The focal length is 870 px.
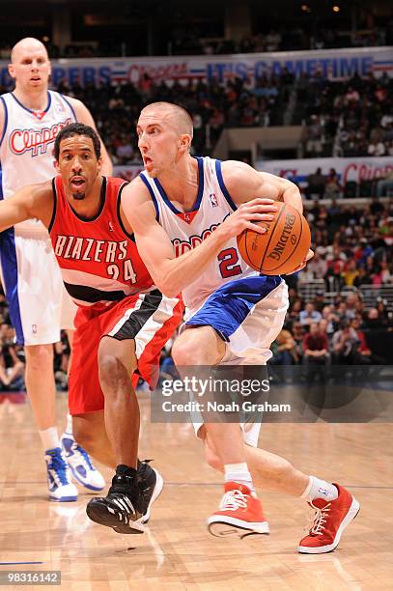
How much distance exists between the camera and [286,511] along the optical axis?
16.3 feet

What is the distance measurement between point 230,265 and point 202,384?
64 cm

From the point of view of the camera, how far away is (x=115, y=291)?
4473 mm

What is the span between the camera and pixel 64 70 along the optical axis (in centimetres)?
2259

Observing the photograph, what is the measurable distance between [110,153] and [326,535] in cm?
1883

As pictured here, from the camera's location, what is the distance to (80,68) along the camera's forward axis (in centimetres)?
2273

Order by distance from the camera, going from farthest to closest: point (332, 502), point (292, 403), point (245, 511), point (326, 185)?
1. point (326, 185)
2. point (292, 403)
3. point (332, 502)
4. point (245, 511)

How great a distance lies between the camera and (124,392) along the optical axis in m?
4.07

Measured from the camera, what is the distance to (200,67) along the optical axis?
2300 cm

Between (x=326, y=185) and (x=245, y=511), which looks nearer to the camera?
(x=245, y=511)

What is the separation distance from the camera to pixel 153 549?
13.5 ft

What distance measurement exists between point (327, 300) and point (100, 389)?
10.7 metres

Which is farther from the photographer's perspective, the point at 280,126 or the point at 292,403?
the point at 280,126

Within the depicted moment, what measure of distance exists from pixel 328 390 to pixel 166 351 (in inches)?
142

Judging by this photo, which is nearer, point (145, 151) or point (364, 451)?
point (145, 151)

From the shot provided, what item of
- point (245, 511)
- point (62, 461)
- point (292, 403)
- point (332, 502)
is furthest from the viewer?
point (292, 403)

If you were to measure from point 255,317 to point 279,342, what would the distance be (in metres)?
7.55

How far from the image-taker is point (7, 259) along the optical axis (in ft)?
18.2

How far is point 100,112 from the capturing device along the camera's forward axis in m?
23.1

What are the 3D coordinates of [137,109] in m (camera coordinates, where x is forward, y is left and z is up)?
(23.20, 1.56, 4.93)

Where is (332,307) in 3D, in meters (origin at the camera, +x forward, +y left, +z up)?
(13.38, -2.08, -0.18)

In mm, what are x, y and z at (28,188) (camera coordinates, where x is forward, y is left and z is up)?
(4410, 847, 538)

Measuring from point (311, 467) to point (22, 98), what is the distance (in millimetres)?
3219
